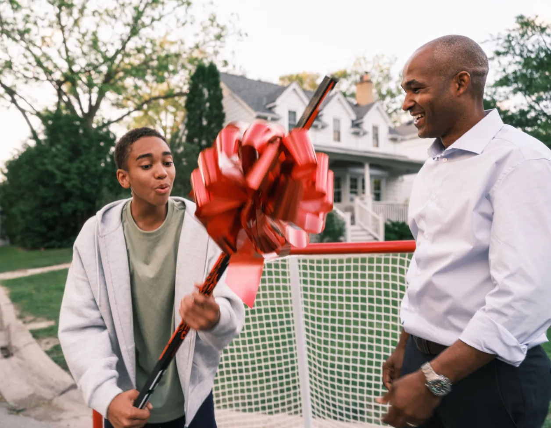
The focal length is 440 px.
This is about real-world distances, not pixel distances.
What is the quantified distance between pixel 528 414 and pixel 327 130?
22176 millimetres

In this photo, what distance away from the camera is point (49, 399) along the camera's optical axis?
3.99 metres

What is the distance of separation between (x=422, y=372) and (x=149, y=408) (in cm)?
92

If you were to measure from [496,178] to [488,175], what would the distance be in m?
0.02

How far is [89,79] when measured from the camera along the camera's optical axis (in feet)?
74.4

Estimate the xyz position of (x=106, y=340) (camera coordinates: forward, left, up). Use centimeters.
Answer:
(166, 64, -48)

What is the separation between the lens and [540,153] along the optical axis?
127 centimetres

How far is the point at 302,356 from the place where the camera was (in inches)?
110

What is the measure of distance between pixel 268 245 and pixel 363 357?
2.54 m

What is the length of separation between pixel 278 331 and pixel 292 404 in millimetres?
526

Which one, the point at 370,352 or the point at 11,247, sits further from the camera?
the point at 11,247

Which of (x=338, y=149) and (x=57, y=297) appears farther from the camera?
(x=338, y=149)

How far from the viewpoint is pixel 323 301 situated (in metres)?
3.06

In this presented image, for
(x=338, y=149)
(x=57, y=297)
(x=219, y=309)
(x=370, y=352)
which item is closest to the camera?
(x=219, y=309)

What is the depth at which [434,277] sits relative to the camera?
1.44 m

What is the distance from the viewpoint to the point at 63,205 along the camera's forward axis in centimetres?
1773

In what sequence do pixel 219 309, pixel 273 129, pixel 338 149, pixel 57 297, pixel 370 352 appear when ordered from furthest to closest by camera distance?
pixel 338 149
pixel 57 297
pixel 370 352
pixel 219 309
pixel 273 129

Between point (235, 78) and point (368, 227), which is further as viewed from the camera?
point (235, 78)

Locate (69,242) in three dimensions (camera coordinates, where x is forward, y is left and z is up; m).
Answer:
(18.33, 8.57, -1.20)

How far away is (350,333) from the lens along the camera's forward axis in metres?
3.09

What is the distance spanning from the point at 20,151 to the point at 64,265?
35.7 ft

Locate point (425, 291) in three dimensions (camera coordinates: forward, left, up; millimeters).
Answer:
(1488, -508, -262)

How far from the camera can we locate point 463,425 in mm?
1413
